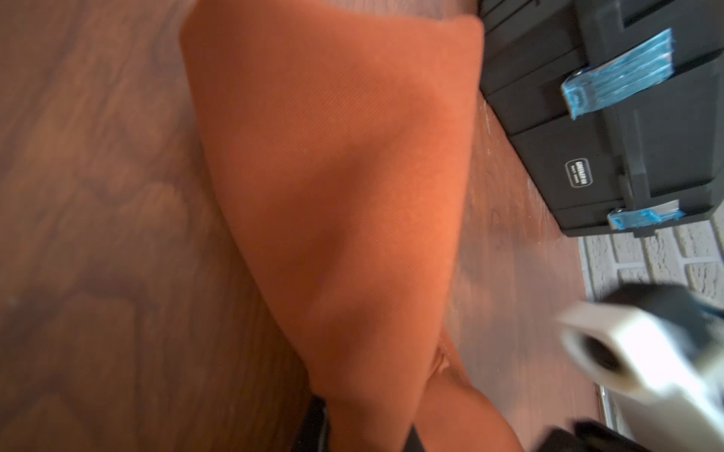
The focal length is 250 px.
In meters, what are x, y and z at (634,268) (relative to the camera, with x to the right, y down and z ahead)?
(0.574, 0.069, 0.524)

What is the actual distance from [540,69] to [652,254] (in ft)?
1.731

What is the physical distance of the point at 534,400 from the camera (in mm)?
250

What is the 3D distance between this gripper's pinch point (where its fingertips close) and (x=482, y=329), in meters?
0.151

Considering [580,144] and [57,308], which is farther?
[580,144]

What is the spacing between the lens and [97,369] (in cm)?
6.5

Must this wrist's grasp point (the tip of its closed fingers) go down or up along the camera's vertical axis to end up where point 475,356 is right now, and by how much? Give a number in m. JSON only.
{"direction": "down", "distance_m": 0.036}

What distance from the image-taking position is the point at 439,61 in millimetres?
57

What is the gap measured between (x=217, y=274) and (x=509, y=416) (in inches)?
3.89

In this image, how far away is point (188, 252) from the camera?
8.2 cm

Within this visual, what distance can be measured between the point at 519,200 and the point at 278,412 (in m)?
0.348

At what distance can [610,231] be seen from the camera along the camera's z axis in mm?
417

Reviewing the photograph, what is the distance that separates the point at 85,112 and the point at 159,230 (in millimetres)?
36

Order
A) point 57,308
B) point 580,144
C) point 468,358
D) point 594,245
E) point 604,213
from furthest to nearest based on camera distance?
point 594,245 > point 604,213 > point 580,144 > point 468,358 > point 57,308

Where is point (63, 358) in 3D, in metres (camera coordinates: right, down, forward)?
(-0.071, 0.029, 0.061)

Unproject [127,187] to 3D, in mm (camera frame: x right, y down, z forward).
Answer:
(-67, -13, 75)

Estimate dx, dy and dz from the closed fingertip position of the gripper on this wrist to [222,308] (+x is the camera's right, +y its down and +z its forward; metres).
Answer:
(-0.045, -0.026, -0.010)

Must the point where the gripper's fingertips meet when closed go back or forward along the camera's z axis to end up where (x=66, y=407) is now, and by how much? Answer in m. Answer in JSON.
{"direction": "back", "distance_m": 0.035}

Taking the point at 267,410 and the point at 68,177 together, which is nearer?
the point at 68,177

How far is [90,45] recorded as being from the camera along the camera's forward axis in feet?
0.244

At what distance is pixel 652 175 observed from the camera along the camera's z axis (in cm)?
31.3

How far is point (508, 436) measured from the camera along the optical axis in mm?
80

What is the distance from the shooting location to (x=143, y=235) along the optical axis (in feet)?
0.247

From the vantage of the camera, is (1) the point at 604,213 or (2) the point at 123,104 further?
(1) the point at 604,213

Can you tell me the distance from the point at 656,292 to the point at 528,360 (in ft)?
0.526

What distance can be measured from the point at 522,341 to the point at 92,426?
31.1 cm

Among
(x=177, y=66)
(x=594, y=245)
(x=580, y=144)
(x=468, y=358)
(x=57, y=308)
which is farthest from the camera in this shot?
(x=594, y=245)
